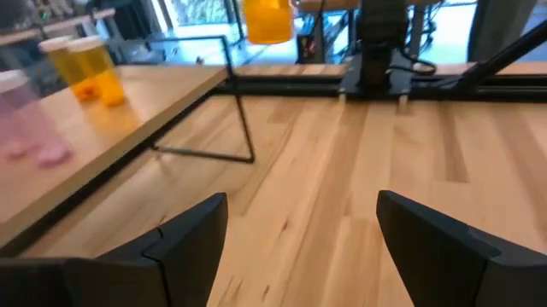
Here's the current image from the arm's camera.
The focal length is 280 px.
The in-plane displacement between the gripper axis and the white cap seen at column 88, row 43 amounts to 7.0 inches to the left and 2.6 inches up.
Along the gripper's pointing direction, the white cap seen at column 88, row 43 lies ahead of the fingertips by 6.6 inches.
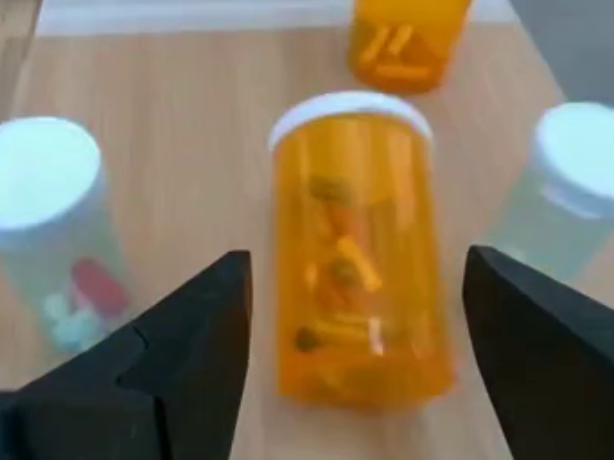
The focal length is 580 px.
The in-plane displacement between the gripper axis and the pale teal bottle seen at column 602, row 169 amounts to 1.8 inches to the right and 0.7 inches up.
Along the gripper's pointing direction, the pale teal bottle seen at column 602, row 169 lies ahead of the fingertips by 0.3 inches.
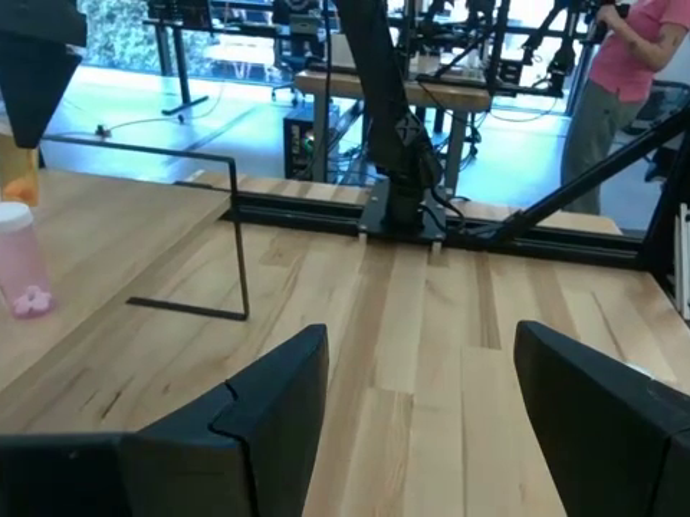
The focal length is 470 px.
Along the gripper's pointing direction, the pink medicine bottle seen at column 2, row 224 lies ahead of the fingertips by 5.1 inches.
